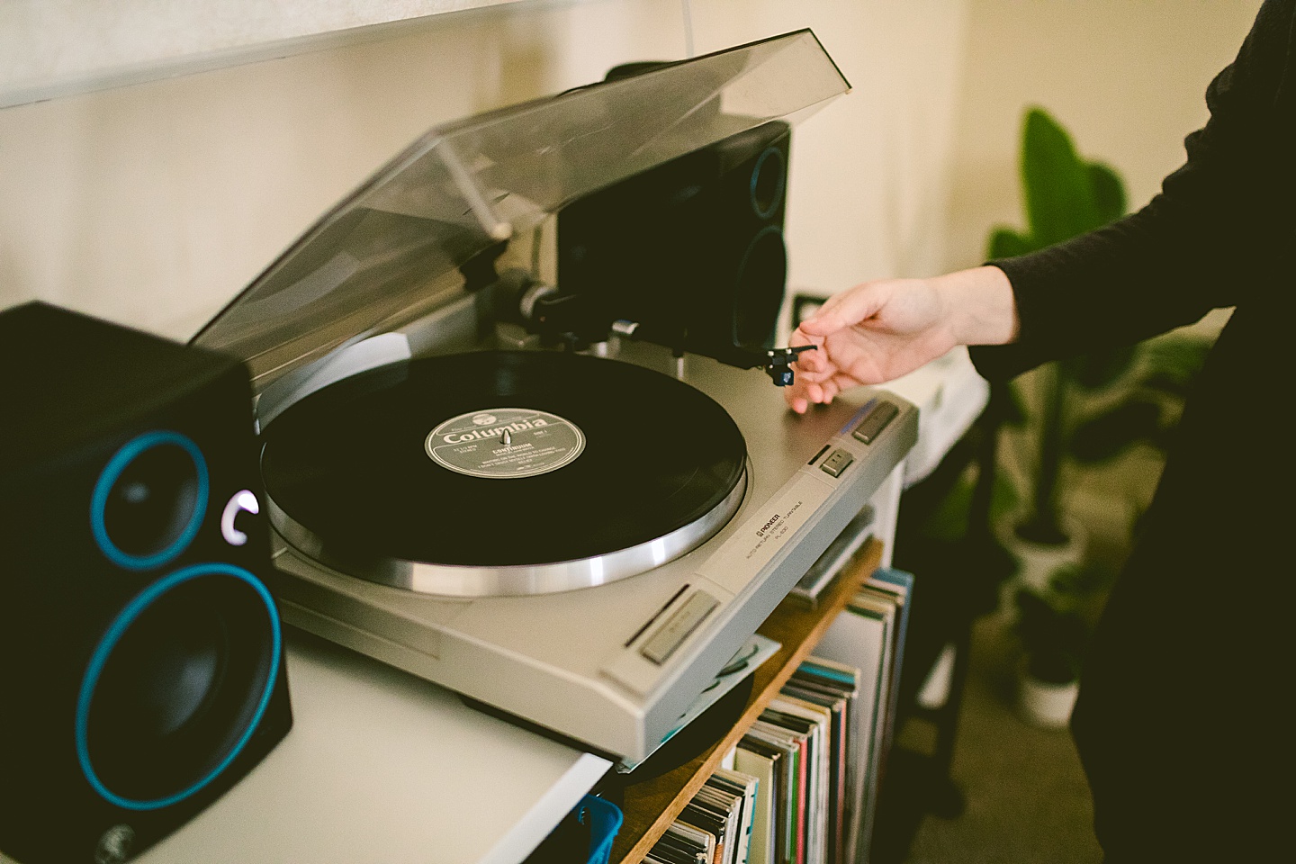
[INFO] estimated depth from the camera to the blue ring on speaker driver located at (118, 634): 65 centimeters
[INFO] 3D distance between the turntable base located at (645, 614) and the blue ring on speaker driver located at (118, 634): 28 centimeters
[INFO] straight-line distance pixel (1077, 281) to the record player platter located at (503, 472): 48 centimeters
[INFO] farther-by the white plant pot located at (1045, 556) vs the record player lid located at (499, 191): 122 centimeters
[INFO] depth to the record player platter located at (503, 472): 88 centimeters
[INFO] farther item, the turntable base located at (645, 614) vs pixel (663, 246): pixel (663, 246)
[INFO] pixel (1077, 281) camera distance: 107 centimeters
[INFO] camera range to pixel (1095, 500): 245 centimeters
